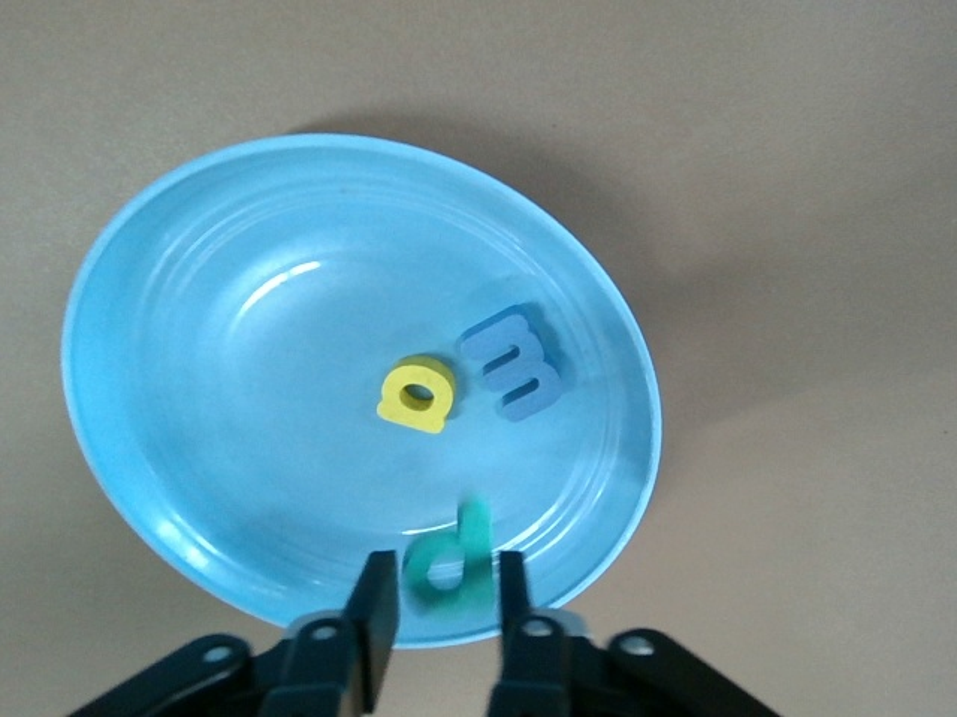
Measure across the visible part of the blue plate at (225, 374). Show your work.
Real size ≈ 18.7 cm
Opposite edges: (66, 397), (648, 353)
Apparent size = √((648 - 66)² + (397 - 353)²) = 584 px
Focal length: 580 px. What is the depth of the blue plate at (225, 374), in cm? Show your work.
Distance from the camera = focal length · real size / apparent size = 580 · 18.7 / 584 = 18.6 cm
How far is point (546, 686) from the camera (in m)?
0.092
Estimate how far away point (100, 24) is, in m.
0.164
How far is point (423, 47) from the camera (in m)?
0.161
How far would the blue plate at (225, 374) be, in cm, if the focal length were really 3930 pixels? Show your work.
Distance from the camera = focal length · real size / apparent size = 3930 · 18.7 / 584 = 125.8 cm
